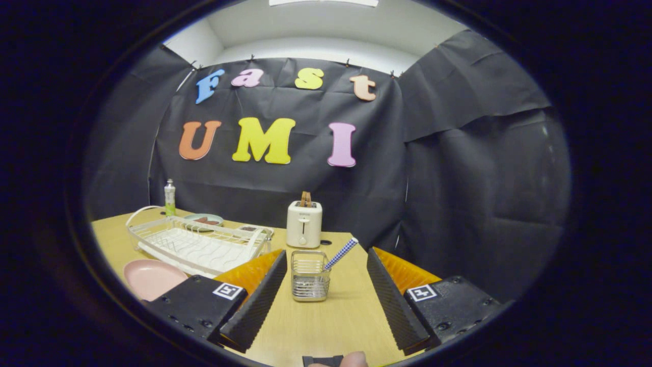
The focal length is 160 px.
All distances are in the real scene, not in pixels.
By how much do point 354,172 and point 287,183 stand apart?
39.4cm

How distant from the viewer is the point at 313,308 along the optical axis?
22.8cm

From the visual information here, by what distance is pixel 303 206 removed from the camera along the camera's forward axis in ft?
2.036

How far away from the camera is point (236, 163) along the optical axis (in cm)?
81.1

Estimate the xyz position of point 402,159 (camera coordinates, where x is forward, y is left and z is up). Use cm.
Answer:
(96.5, -45.5, 20.3)

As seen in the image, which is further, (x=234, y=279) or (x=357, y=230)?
(x=357, y=230)

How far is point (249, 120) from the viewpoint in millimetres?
825

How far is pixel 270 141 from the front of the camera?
0.859 meters

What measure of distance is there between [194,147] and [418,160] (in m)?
1.385

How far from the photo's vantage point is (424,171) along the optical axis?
2.640ft

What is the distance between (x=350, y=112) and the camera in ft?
3.156

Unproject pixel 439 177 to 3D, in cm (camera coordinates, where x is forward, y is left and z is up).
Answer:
(68.1, -53.9, 5.7)

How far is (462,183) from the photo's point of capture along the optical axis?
53.9 centimetres

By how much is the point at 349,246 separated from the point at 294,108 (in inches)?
37.87

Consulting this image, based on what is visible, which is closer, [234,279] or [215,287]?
[215,287]

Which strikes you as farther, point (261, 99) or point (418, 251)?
point (261, 99)

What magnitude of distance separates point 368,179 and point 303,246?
0.613 metres

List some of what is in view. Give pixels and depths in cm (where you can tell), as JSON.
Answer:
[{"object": "white dish rack", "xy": [198, 245], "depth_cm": 32.9}, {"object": "small wire basket", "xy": [309, 276]}, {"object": "pink plate", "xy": [152, 278]}, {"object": "blue-and-white checked handle", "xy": [341, 253], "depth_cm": 25.8}, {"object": "greenish dish", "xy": [205, 219], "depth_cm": 59.6}, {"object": "white toaster", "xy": [304, 224], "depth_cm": 53.1}]
